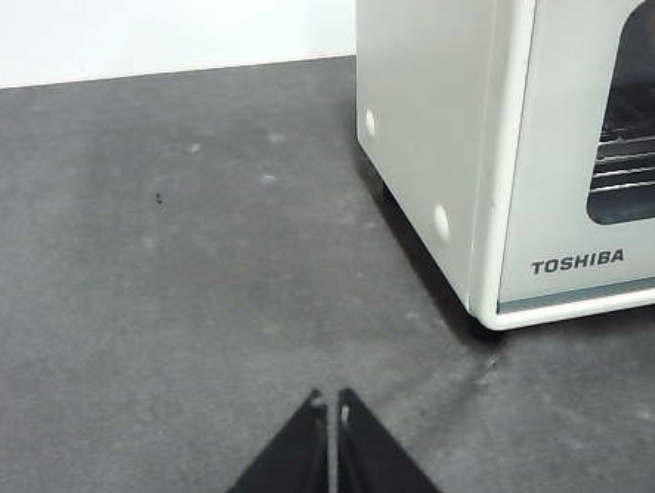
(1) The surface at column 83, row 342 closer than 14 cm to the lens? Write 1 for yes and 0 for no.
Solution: 0
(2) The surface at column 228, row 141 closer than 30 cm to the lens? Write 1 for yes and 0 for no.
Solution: 0
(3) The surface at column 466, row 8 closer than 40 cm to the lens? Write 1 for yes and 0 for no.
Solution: 1
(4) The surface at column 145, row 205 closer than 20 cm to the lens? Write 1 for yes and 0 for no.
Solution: 0
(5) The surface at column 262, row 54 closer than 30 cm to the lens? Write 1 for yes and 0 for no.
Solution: 0
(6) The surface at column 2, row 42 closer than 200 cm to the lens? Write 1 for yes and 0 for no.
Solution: 1
